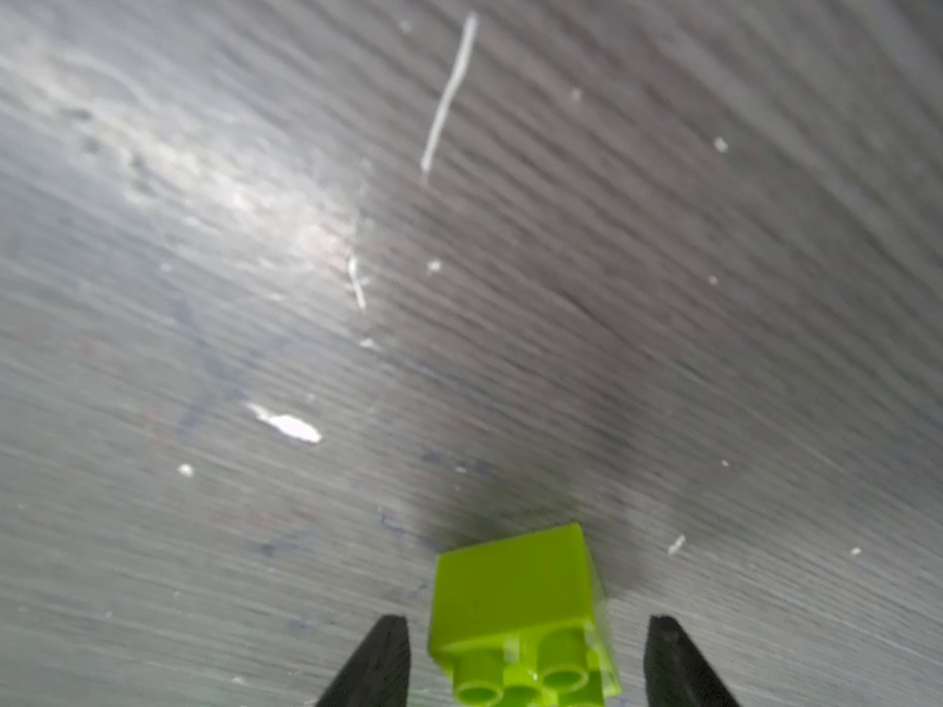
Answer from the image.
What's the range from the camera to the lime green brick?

9.2cm

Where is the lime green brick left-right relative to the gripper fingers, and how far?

left by 0.5cm

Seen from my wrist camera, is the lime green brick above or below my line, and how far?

up by 0.3cm

